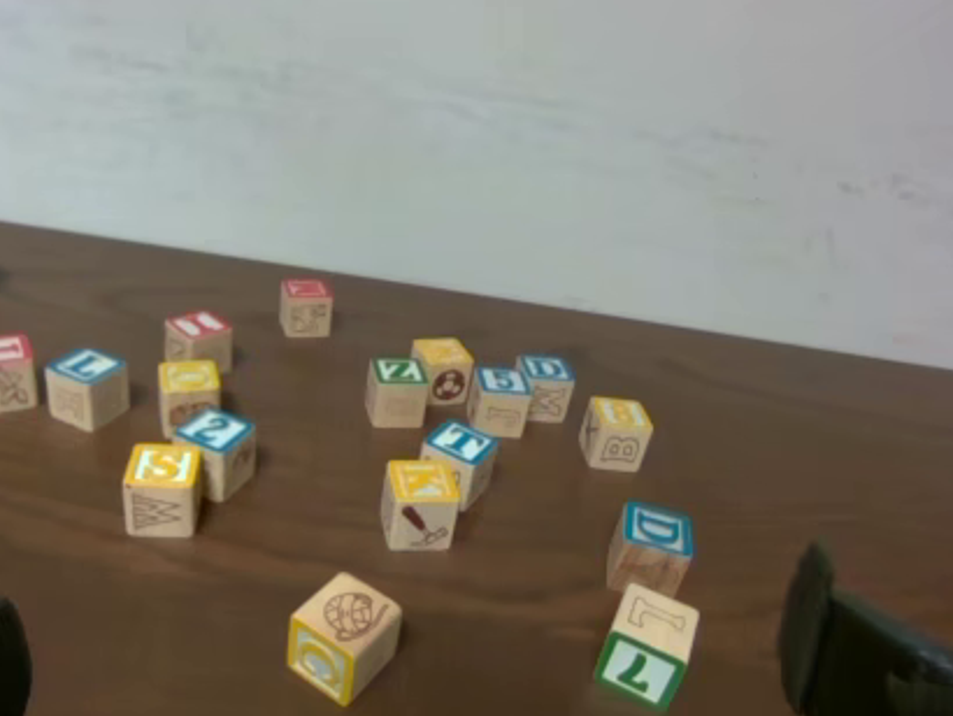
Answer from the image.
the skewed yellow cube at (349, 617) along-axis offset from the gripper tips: 14.2 centimetres
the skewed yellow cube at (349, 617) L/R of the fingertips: Left
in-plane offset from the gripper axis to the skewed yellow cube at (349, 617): 2.0 centimetres to the left, 11.6 centimetres down
